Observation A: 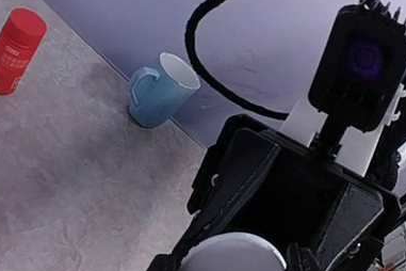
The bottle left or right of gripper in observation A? Left.
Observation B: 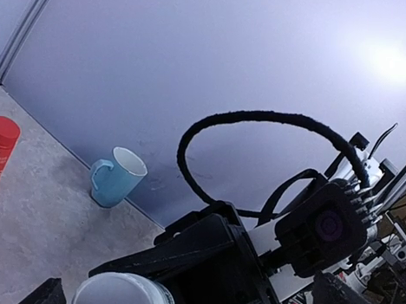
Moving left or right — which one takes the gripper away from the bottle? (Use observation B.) Right.
